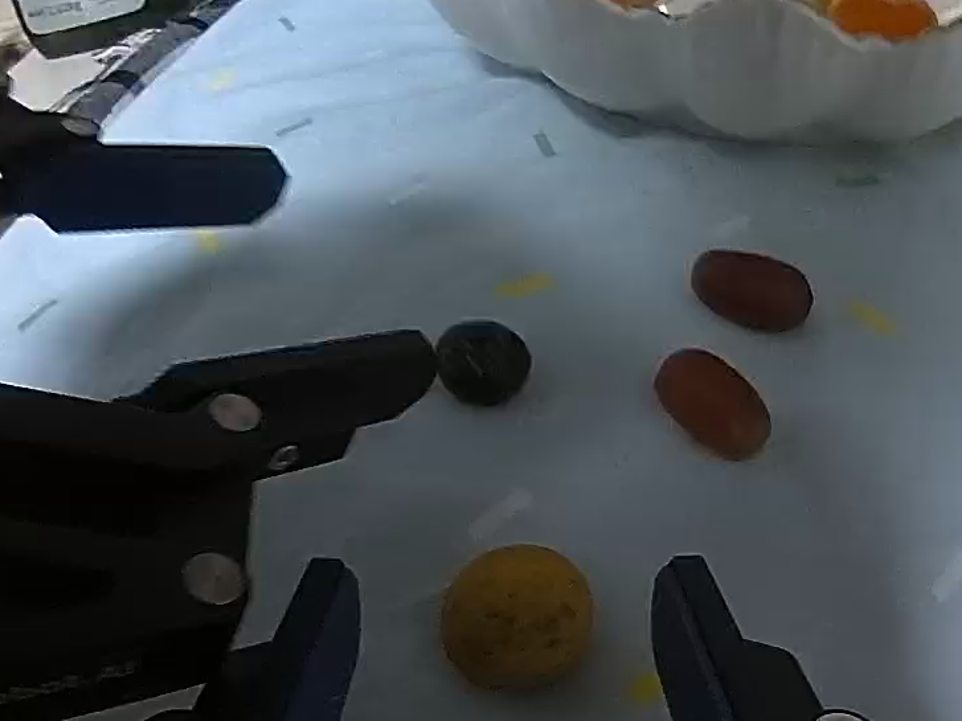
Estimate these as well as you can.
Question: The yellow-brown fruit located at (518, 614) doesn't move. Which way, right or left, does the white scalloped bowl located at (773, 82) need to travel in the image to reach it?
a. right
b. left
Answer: b

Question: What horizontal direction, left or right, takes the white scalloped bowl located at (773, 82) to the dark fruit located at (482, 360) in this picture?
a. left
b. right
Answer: a

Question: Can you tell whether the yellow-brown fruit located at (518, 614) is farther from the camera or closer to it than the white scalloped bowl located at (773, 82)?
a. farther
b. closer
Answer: b

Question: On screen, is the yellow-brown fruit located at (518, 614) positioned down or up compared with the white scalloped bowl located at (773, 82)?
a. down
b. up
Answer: a

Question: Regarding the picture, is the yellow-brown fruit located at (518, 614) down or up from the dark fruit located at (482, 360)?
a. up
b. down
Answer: b

